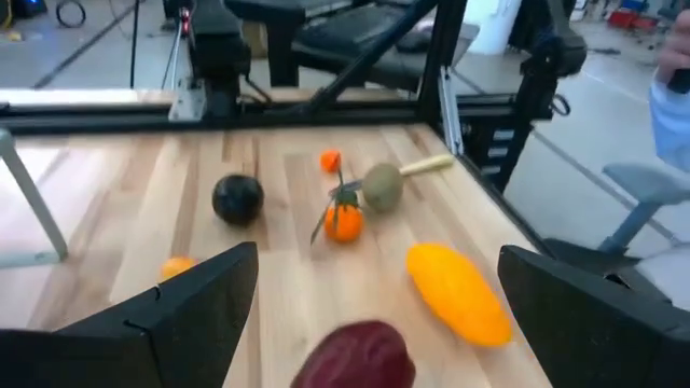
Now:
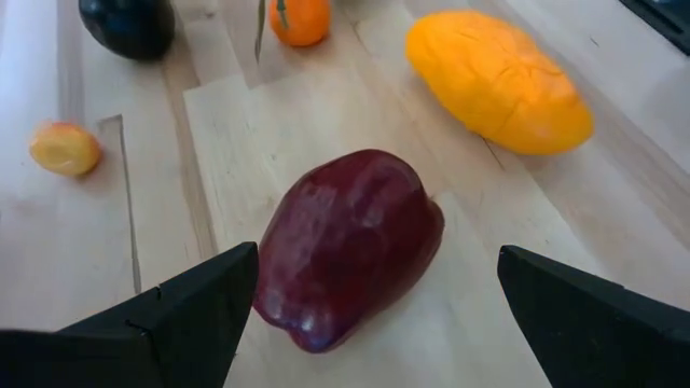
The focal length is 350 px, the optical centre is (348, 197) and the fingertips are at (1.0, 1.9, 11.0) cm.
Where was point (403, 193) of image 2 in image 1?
[395, 350]
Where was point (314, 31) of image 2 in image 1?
[350, 235]
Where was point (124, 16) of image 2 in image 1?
[236, 200]
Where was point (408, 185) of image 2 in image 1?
[398, 347]
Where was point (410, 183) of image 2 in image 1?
[399, 346]
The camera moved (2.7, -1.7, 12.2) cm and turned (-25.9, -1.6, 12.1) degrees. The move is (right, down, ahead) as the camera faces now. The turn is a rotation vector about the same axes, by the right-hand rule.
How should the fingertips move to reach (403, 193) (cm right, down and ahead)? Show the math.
Same point in image 1: (395, 350)
Lens distortion: small
With the camera's turn undone = (395, 350) rotated by (25.9, 1.6, -12.1) degrees = (414, 171)
Disparity in y = 171 - 193 = -22 px
Pixels from centre = 171 - 197 = -26 px
Depth = (focal length × move down - pixels from centre × move ahead) / disparity = (350 × (-1.7) - (-26) × 12.2) / (-22) = (-595 - (-317.2)) / (-22) = -277.8 / (-22) = 12.6 cm
Right of the camera = (x - centre x) × depth / focal length = (403 - 348) × 12.6 / 350 = 2.0 cm
Down from the camera = (y - centre y) × depth / focal length = (193 - 197) × 12.6 / 350 = -0.1 cm
Offset = (right, down, depth) - fingertips = (2.0, -0.1, 12.6) - (1.0, 1.9, 11.0) = (1.0, -2.0, 1.6) cm
If I closed now, would that point be between the fingertips? no
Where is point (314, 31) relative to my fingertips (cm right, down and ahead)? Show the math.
Same point in image 1: (350, 235)
Lens distortion: small
With the camera's turn undone = (350, 235) rotated by (25.9, 1.6, -12.1) degrees = (351, 70)
Disparity in y = 70 - 31 = 39 px
Pixels from centre = 70 - 197 = -127 px
Depth = (focal length × move down - pixels from centre × move ahead) / disparity = (350 × (-1.7) - (-127) × 12.2) / 39 = (-595 - (-1549.4)) / 39 = 954.4 / 39 = 24.5 cm
Right of the camera = (x - centre x) × depth / focal length = (314 - 348) × 24.5 / 350 = -2.4 cm
Down from the camera = (y - centre y) × depth / focal length = (31 - 197) × 24.5 / 350 = -11.6 cm
Offset = (right, down, depth) - fingertips = (-2.4, -11.6, 24.5) - (1.0, 1.9, 11.0) = (-3.4, -13.5, 13.5) cm
If I closed now, would that point be between the fingertips? no
